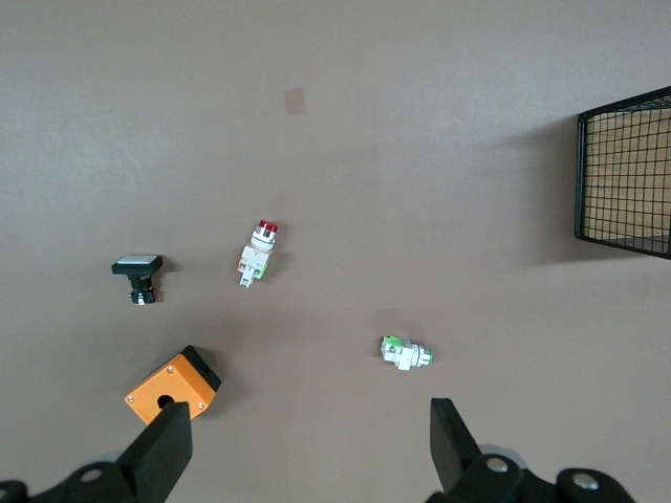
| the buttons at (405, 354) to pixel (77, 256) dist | 17.4 inches |
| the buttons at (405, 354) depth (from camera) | 20.3 inches |
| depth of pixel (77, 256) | 20.6 inches |
